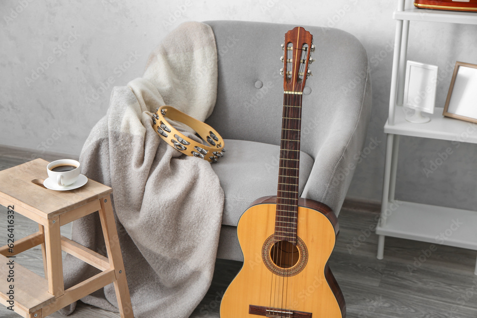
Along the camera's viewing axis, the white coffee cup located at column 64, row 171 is 7 ft out.
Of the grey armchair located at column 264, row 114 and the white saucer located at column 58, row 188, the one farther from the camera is the grey armchair.
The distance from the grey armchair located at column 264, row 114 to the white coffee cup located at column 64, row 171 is 3 ft.
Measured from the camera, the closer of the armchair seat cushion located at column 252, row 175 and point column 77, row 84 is the armchair seat cushion located at column 252, row 175.
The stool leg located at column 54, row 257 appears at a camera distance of 6 ft.
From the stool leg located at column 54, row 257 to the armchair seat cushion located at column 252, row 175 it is 2 ft.
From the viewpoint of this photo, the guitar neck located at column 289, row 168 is 7 ft away.
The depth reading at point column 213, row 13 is 9 ft.
